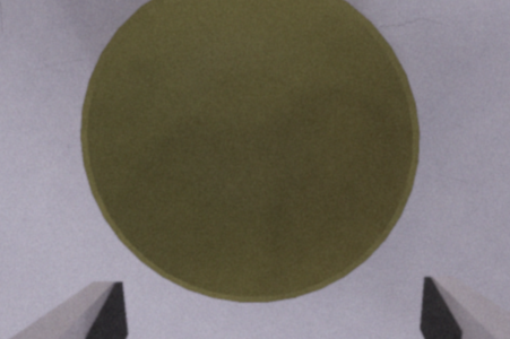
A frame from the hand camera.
Prompt: By how much, and which way, is the spot at [391, 90] off to the side of the gripper?
[A] right: 2 in
[B] left: 2 in
Response: [A]

Prompt: How far off is the bowl at [250, 136] from the hand's fingertips?
[A] 21 in
[B] 11 in
[C] 5 in
[D] 3 in
Response: [C]

Prompt: After going 1.7 in forward, am I still short of the spot at [391, 90]?
[A] Yes
[B] No
Response: [A]

